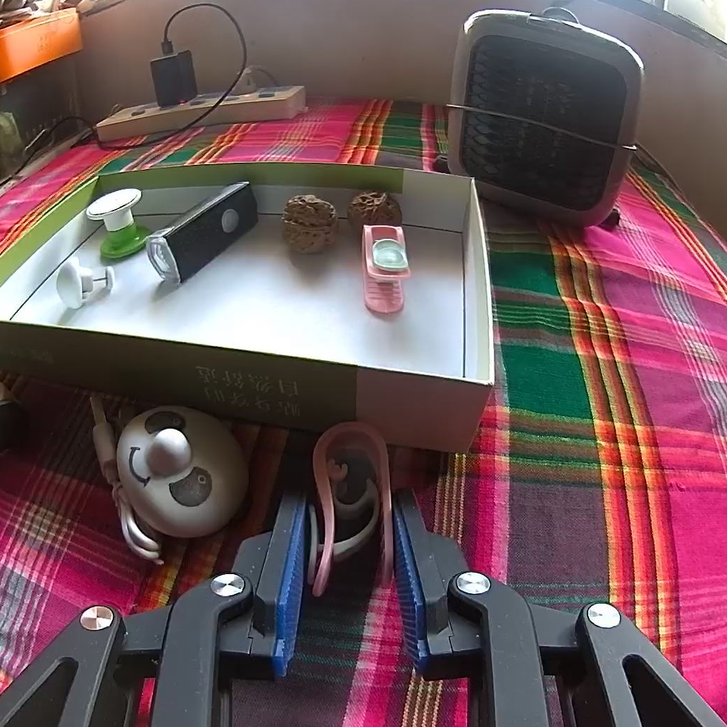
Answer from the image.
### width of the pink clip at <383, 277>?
1.8 centimetres

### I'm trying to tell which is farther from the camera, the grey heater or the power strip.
the power strip

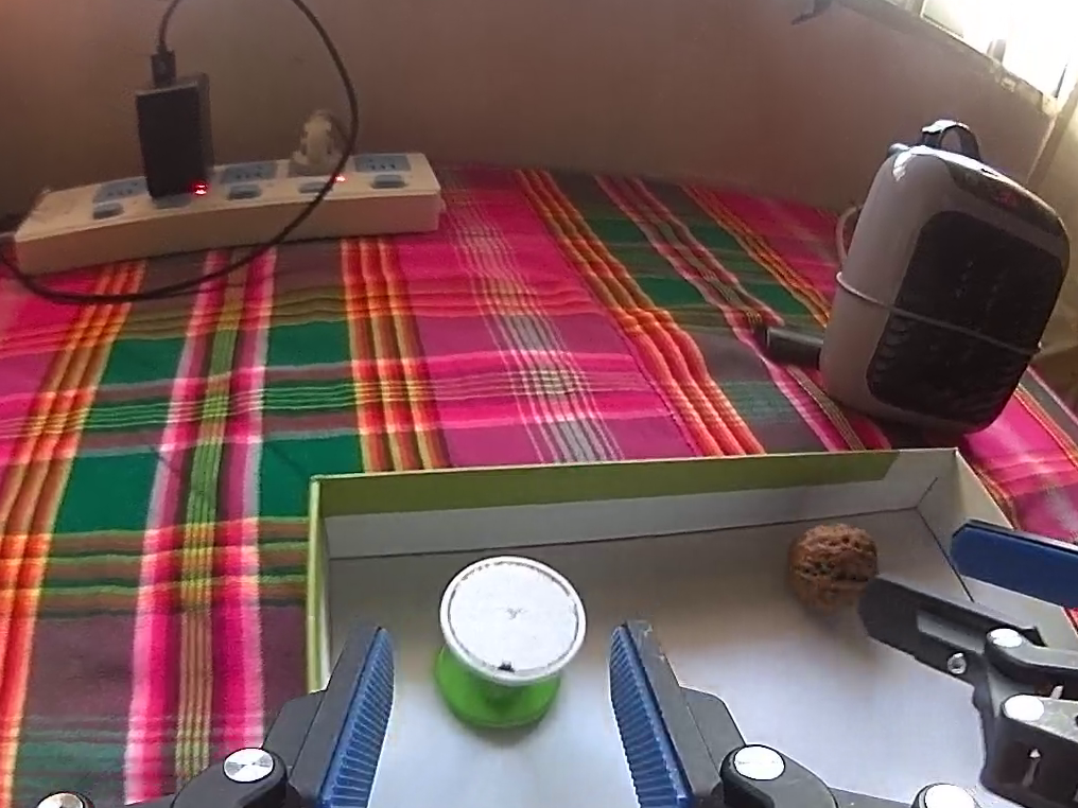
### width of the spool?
3.1 centimetres

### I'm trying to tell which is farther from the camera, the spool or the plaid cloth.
the plaid cloth

